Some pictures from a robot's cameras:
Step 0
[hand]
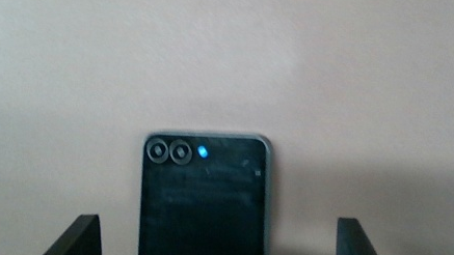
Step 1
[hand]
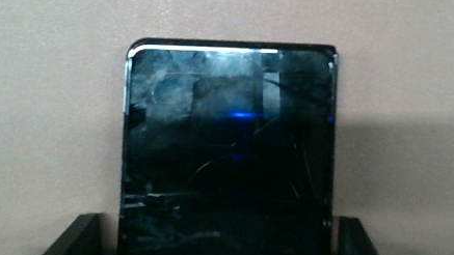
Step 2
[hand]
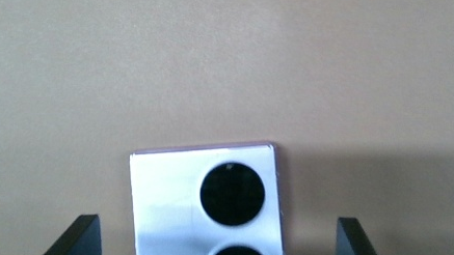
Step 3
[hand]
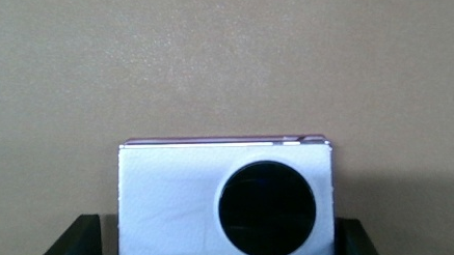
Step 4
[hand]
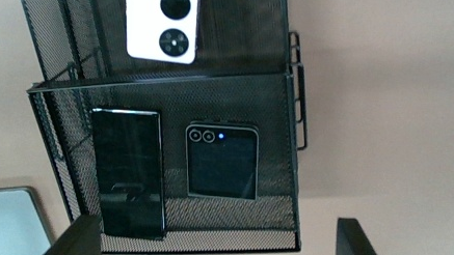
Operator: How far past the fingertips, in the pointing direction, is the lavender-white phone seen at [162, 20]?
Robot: 267 mm.
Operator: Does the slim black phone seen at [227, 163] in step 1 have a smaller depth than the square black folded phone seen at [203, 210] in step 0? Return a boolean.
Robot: True
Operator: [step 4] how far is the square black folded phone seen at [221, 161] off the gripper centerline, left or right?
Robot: Left by 14 mm.
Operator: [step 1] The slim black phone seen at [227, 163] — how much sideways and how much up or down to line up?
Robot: Right by 3 mm, then up by 36 mm.
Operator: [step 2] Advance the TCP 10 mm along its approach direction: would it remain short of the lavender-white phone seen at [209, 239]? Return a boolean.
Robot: True
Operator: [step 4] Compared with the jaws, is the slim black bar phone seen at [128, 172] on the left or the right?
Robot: Left.
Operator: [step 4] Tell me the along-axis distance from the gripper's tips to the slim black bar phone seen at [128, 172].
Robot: 252 mm.
